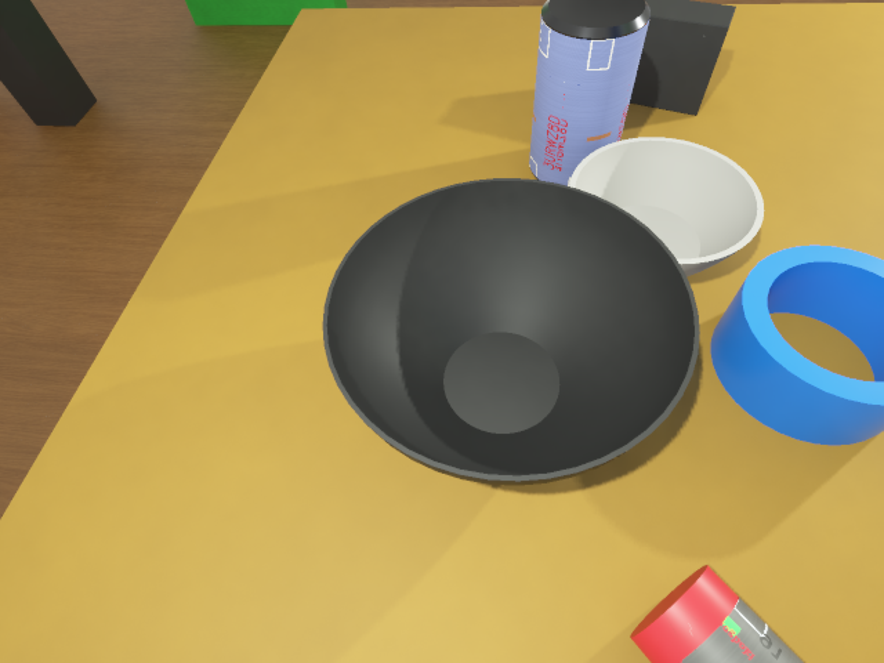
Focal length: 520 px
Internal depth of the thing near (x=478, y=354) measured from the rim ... 7.9 centimetres
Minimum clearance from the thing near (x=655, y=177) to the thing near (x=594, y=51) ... 0.4 centimetres
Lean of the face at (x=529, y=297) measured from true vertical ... 43°
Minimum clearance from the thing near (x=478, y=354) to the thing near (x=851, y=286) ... 4.6 centimetres
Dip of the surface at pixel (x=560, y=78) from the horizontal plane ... 90°
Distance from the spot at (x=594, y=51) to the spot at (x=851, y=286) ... 20.1 centimetres
